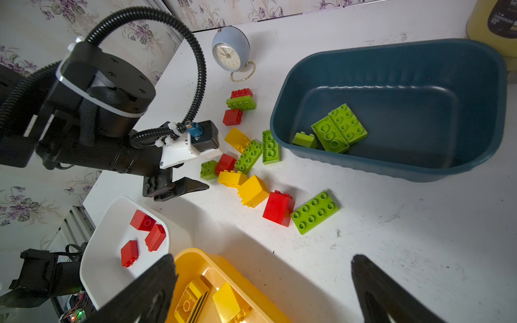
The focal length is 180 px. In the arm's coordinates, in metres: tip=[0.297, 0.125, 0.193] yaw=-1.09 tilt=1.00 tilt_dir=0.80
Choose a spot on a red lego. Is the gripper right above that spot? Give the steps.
Red lego: pixel (280, 202)
Where the gripper would land: (320, 258)
Gap right in the picture ~ -0.041 m
Gap up in the picture ~ 0.069 m
Picture right, in the arm's axes = (cos(yaw), sin(yaw)) = (cos(-1.09), sin(-1.09)) = (0.462, -0.887)
Picture up, in the arm's axes = (-sin(yaw), cos(yaw)) = (0.887, 0.462)
Move = gap right * picture right + gap up * picture up = -0.041 * (0.462, -0.887) + 0.069 * (0.887, 0.462) = (0.042, 0.068) m
Target = tip + move = (0.297, 0.125) + (0.042, 0.068) = (0.339, 0.193) m
Distance to move = sqrt(0.042**2 + 0.068**2) = 0.080 m
Lined up (within 0.02 m)? 0.080 >= 0.02, so no
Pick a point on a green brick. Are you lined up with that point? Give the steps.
Green brick: pixel (320, 207)
Where the gripper would land: (320, 258)
Gap right in the picture ~ 0.010 m
Gap up in the picture ~ 0.060 m
Picture right, in the arm's axes = (cos(yaw), sin(yaw)) = (cos(-1.09), sin(-1.09)) = (0.462, -0.887)
Picture up, in the arm's axes = (-sin(yaw), cos(yaw)) = (0.887, 0.462)
Move = gap right * picture right + gap up * picture up = 0.010 * (0.462, -0.887) + 0.060 * (0.887, 0.462) = (0.058, 0.019) m
Target = tip + move = (0.297, 0.125) + (0.058, 0.019) = (0.355, 0.144) m
Distance to move = sqrt(0.058**2 + 0.019**2) = 0.061 m
Lined up (within 0.02 m)? 0.061 >= 0.02, so no
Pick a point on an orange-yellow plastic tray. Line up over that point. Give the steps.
Orange-yellow plastic tray: pixel (194, 263)
Where the gripper would land: (320, 258)
Gap right in the picture ~ -0.194 m
Gap up in the picture ~ -0.006 m
Picture right, in the arm's axes = (cos(yaw), sin(yaw)) = (cos(-1.09), sin(-1.09)) = (0.462, -0.887)
Picture up, in the arm's axes = (-sin(yaw), cos(yaw)) = (0.887, 0.462)
Move = gap right * picture right + gap up * picture up = -0.194 * (0.462, -0.887) + (-0.006) * (0.887, 0.462) = (-0.095, 0.169) m
Target = tip + move = (0.297, 0.125) + (-0.095, 0.169) = (0.202, 0.294) m
Distance to move = sqrt((-0.095)**2 + 0.169**2) = 0.194 m
Lined up already (within 0.02 m)? 0.194 >= 0.02, so no
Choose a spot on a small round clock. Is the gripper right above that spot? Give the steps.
Small round clock: pixel (230, 44)
Where the gripper would land: (320, 258)
Gap right in the picture ~ -0.122 m
Gap up in the picture ~ 0.396 m
Picture right, in the arm's axes = (cos(yaw), sin(yaw)) = (cos(-1.09), sin(-1.09)) = (0.462, -0.887)
Picture up, in the arm's axes = (-sin(yaw), cos(yaw)) = (0.887, 0.462)
Move = gap right * picture right + gap up * picture up = -0.122 * (0.462, -0.887) + 0.396 * (0.887, 0.462) = (0.295, 0.291) m
Target = tip + move = (0.297, 0.125) + (0.295, 0.291) = (0.592, 0.416) m
Distance to move = sqrt(0.295**2 + 0.291**2) = 0.414 m
Lined up (within 0.02 m)? 0.414 >= 0.02, so no
